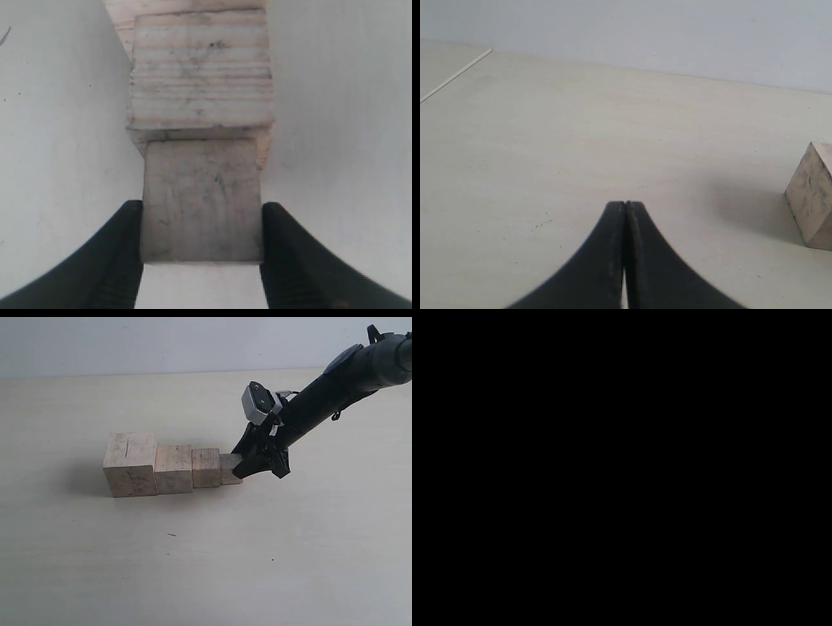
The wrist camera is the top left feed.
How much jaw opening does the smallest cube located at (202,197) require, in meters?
About 0.039 meters

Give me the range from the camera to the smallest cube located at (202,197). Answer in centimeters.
About 11.5 centimeters

